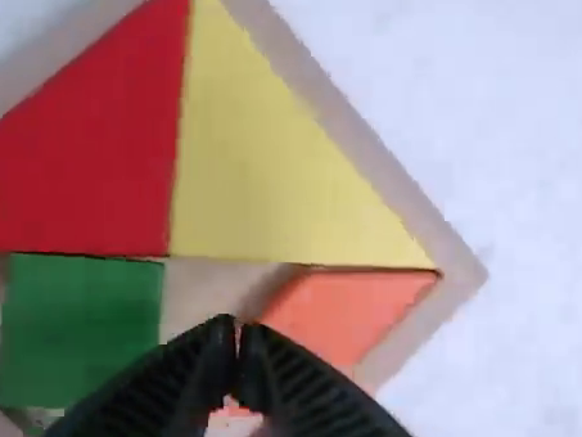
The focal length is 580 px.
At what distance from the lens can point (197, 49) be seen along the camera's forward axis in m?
0.14

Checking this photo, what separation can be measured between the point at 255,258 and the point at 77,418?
6.1 centimetres

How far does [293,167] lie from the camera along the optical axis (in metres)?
0.14

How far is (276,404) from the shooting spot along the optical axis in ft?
0.32

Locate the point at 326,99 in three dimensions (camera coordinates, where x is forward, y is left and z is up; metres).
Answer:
(0.148, -0.009, 0.030)

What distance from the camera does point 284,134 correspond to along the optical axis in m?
0.14

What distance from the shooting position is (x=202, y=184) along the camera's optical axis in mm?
139

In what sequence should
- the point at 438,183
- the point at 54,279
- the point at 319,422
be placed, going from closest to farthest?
the point at 319,422
the point at 54,279
the point at 438,183

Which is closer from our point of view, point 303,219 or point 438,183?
point 303,219

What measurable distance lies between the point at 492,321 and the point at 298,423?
0.306 ft

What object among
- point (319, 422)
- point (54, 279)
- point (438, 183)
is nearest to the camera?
point (319, 422)

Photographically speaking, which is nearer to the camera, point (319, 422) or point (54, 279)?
point (319, 422)

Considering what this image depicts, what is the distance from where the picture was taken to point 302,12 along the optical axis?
0.16 m

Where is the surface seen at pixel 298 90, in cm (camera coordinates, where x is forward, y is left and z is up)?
(14.7, -0.2, 3.2)

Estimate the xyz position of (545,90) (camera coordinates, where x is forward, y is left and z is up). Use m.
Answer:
(0.173, -0.073, 0.037)

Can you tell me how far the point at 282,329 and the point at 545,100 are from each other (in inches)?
4.02

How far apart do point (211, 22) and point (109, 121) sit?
34 mm

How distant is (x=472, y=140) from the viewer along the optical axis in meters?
0.17

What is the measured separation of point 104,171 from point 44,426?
0.209ft

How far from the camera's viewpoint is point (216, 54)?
14.2 centimetres

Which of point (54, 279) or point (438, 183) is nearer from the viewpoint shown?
point (54, 279)

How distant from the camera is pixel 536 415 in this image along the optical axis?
6.64 inches

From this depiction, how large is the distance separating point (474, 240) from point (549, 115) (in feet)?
0.14
